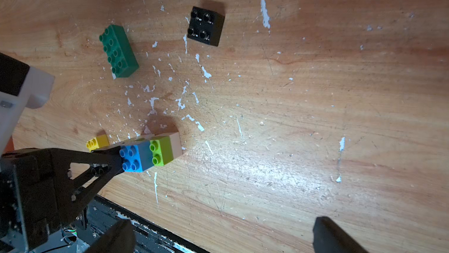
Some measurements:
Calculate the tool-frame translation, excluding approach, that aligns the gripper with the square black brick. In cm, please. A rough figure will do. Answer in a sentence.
In the plane at right angles to the fingers, the tool must move to align with the square black brick by 2 cm to the left and 8 cm up.
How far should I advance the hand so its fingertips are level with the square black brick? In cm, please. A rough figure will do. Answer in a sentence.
Only counting the approach direction, the square black brick is forward of the fingertip plane by 16 cm.
